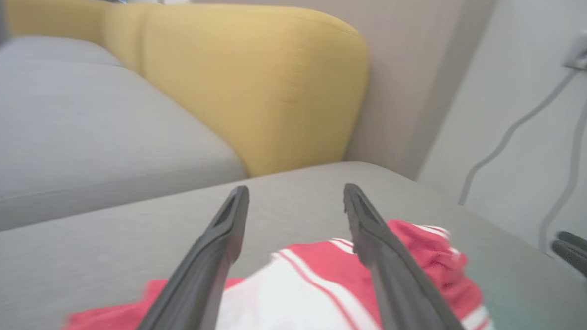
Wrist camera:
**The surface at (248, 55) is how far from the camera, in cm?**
About 59.1 cm from the camera.

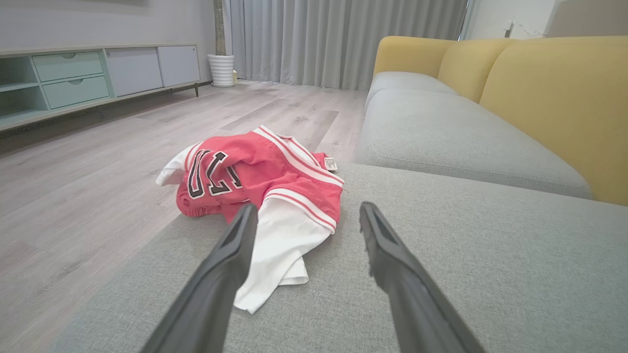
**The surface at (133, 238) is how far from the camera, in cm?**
About 79.1 cm from the camera.

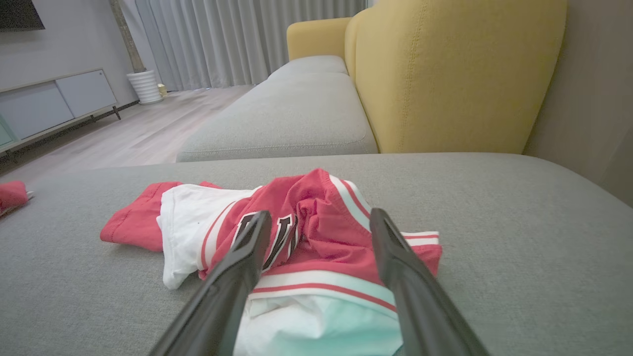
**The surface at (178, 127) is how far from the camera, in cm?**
About 204.2 cm from the camera.

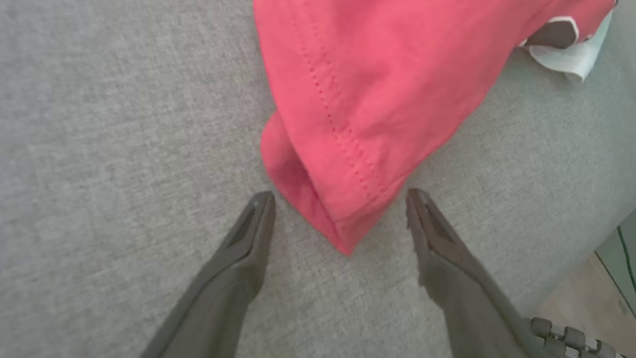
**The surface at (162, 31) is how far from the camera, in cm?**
About 10.8 cm from the camera.

